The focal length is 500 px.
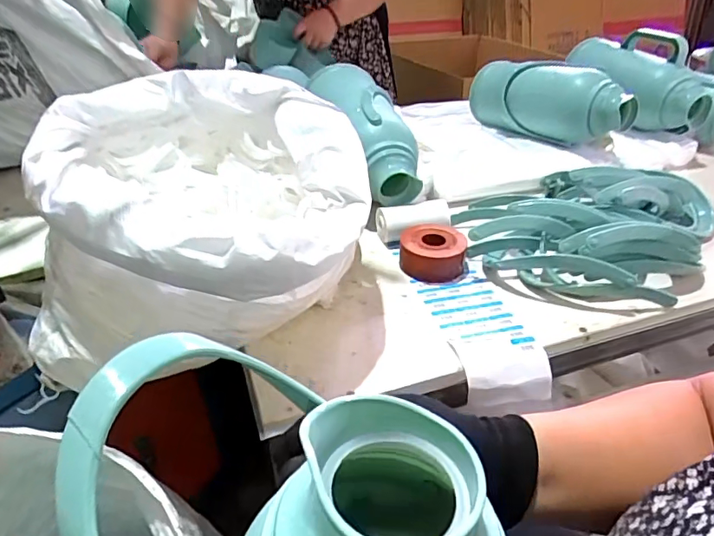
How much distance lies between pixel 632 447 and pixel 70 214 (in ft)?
1.667

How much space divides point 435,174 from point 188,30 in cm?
86.1

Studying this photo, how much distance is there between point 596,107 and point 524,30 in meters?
1.674

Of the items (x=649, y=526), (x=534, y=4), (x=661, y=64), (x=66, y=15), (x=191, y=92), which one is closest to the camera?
(x=649, y=526)

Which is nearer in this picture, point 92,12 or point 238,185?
point 238,185

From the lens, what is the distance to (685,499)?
0.247 meters

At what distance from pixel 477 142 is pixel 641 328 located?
54.5cm

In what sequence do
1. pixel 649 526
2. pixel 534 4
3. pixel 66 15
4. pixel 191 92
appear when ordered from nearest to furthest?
pixel 649 526
pixel 191 92
pixel 66 15
pixel 534 4

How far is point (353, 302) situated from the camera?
697mm

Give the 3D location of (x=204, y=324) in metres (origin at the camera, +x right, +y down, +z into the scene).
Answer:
(-0.160, 0.060, 0.523)

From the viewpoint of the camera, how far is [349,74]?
933mm

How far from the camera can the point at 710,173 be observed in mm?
1044

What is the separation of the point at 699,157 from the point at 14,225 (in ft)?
4.398

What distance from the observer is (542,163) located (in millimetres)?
986

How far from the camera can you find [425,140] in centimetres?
109.8

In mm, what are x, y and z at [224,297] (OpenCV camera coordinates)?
(-128, 29, 482)

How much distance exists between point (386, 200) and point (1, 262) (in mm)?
607

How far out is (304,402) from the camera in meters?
0.342

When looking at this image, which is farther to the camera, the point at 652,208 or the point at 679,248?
the point at 652,208

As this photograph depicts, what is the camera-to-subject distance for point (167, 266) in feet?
1.477

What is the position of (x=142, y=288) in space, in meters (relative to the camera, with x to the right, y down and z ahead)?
(-0.214, 0.020, 0.496)

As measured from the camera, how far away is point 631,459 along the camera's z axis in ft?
1.056

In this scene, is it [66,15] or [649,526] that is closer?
[649,526]
